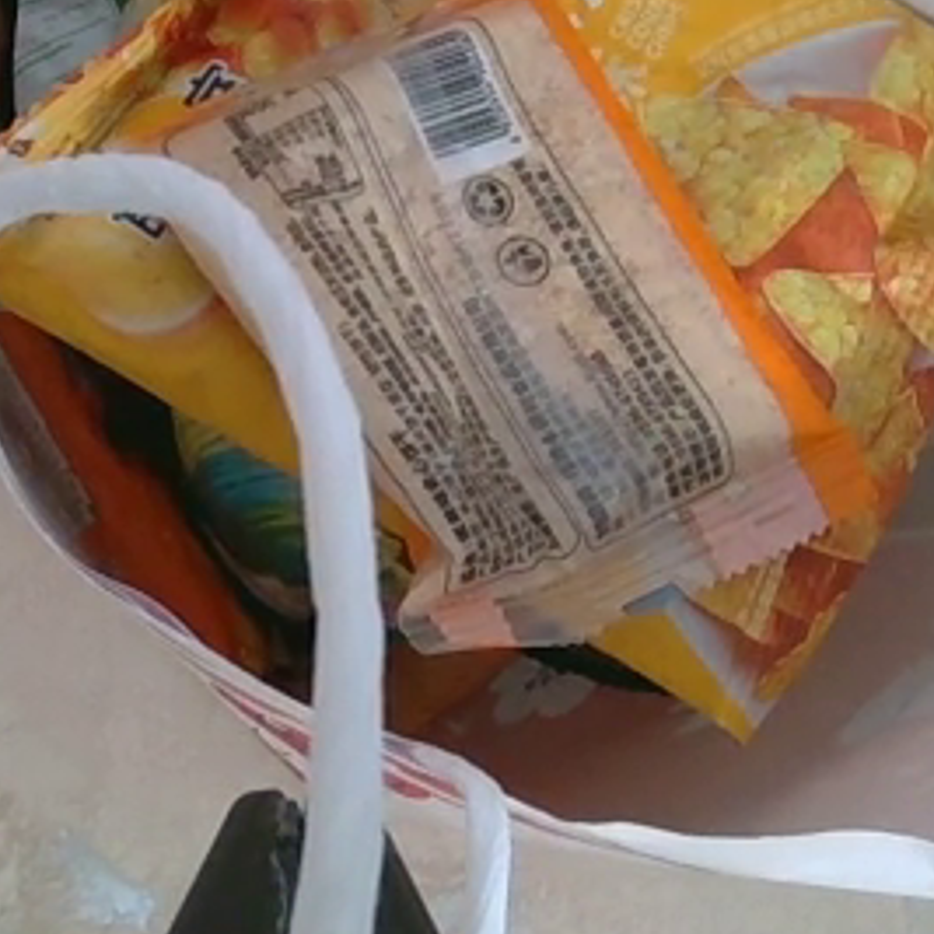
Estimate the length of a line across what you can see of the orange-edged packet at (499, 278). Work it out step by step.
Actual size ~ 9.0 cm
Edge pixels: (384, 47), (654, 588)
Size in pixels = sqrt((654 - 384)**2 + (588 - 47)**2) = 605 px
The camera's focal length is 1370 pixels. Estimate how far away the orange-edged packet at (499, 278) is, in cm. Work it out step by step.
Depth = focal length * actual size / size in pixels = 1370 * 9.0 / 605 = 20.4 cm
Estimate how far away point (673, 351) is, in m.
0.199
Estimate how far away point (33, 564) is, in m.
0.377
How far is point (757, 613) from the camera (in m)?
0.200
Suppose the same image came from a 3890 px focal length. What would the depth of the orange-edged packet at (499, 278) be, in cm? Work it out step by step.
Depth = focal length * actual size / size in pixels = 3890 * 9.0 / 605 = 57.9 cm
